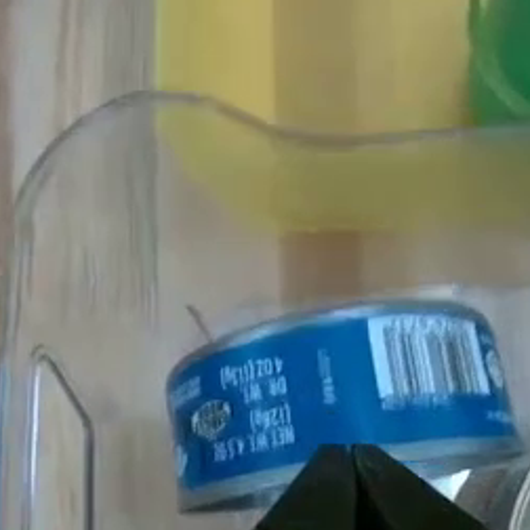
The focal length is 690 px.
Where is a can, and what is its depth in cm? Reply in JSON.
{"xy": [375, 373], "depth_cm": 13.3}
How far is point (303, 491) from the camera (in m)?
0.085
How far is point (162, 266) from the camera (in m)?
0.237
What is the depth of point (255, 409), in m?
0.135
